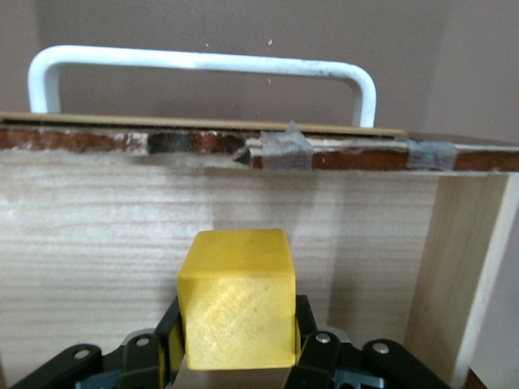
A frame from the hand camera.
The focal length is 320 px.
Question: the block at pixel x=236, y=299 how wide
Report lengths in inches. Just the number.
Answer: 2.0

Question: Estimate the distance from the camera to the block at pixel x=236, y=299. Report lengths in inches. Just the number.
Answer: 5.2

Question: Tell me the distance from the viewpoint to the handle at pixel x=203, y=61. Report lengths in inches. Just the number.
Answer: 5.7

